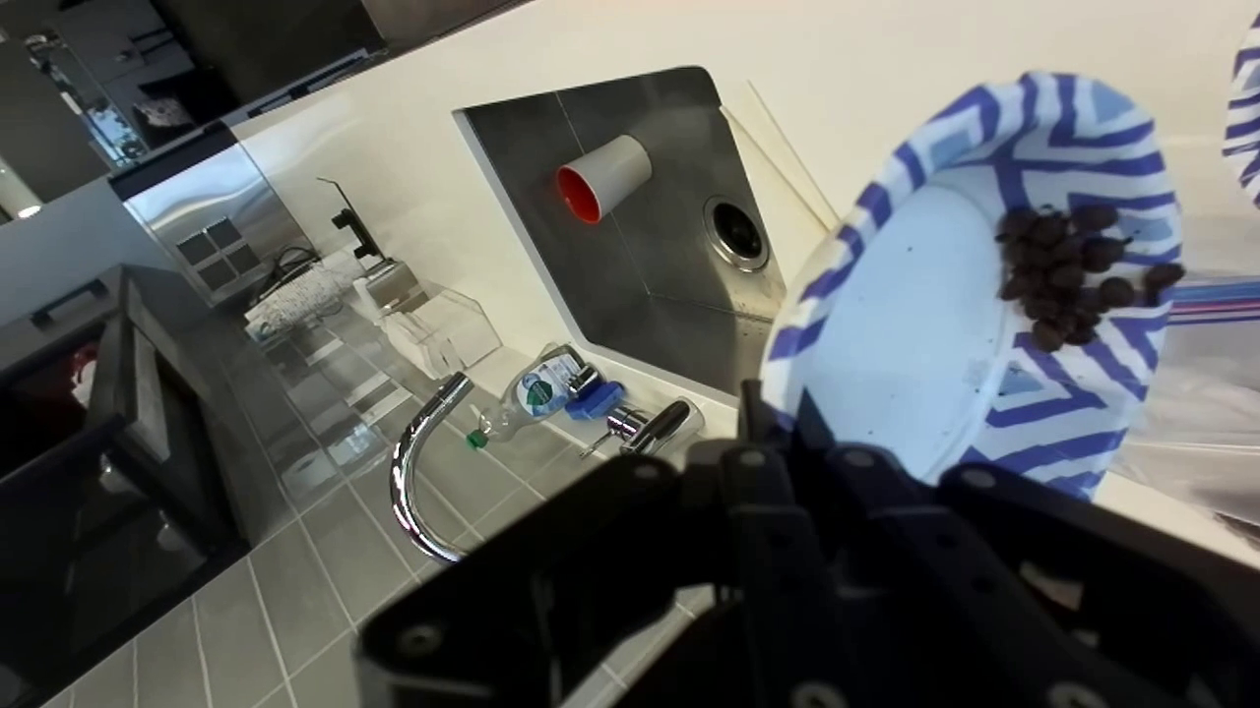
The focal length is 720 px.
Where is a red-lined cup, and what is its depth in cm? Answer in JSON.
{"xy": [610, 170], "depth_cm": 98.4}
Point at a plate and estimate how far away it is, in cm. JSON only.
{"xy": [899, 342], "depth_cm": 18.6}
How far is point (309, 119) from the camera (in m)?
1.635
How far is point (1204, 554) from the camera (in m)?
0.102
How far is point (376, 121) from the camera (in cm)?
126.9
